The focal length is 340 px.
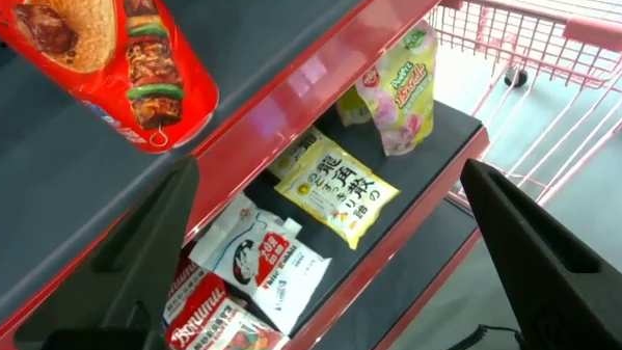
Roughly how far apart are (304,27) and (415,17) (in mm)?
91

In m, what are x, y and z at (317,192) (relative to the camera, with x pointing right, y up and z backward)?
(0.011, -0.033, -0.619)

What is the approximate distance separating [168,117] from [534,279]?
0.181 metres

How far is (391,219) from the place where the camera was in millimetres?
589

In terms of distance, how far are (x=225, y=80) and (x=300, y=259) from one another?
1.308ft

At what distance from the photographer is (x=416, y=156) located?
64.0 cm

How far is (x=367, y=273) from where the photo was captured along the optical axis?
0.579 metres

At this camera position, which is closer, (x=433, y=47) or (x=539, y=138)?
(x=433, y=47)

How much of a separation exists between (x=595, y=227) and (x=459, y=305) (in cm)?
44.5

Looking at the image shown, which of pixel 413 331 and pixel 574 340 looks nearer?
pixel 574 340

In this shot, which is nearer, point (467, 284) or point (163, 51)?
point (163, 51)

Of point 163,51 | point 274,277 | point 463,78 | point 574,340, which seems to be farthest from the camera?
point 463,78

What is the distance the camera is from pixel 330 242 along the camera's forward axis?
59.0 cm

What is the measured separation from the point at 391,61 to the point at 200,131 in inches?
16.20

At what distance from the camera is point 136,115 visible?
0.598ft

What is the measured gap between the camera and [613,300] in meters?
0.073

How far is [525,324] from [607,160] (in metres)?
1.281

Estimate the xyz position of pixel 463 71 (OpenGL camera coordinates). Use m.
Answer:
(0.561, 0.380, -1.276)

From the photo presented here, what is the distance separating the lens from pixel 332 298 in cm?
54.9

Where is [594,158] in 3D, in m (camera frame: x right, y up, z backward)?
(0.876, 0.051, -1.068)

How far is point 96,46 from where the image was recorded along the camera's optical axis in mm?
152

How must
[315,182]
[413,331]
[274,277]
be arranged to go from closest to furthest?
[274,277], [315,182], [413,331]

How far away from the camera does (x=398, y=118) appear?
57.2cm
